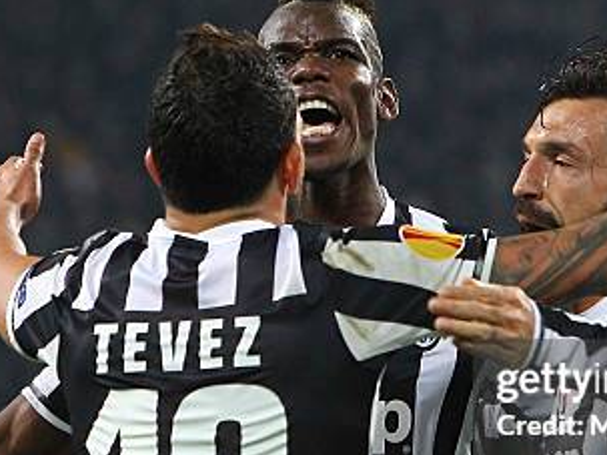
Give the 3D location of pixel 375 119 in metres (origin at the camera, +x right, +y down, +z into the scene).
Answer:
(0.16, -0.25, 9.09)

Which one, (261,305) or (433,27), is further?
(433,27)

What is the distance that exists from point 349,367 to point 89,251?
0.65 m

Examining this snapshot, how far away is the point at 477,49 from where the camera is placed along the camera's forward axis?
3263 cm

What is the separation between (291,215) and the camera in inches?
357

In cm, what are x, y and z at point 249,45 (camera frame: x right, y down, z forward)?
(-9, -31, 674)

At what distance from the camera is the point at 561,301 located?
684 centimetres

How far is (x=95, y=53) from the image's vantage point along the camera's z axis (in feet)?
106

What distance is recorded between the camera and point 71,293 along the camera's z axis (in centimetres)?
681

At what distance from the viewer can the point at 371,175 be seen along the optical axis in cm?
897

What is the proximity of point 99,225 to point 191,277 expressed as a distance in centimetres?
2265

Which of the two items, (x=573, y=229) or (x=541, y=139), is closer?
(x=573, y=229)

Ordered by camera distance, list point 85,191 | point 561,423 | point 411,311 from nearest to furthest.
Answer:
point 411,311, point 561,423, point 85,191

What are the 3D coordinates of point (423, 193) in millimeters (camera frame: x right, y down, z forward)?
(900, -255, 29979)

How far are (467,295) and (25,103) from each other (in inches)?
995

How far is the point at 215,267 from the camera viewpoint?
661 cm

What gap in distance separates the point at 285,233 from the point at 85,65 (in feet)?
83.8

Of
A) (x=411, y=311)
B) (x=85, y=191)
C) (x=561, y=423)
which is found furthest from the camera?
(x=85, y=191)

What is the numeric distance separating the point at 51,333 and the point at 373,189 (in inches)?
87.1

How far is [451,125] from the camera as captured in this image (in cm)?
3122

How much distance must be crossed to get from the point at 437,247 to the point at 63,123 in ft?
81.5

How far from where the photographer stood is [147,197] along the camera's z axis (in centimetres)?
2974
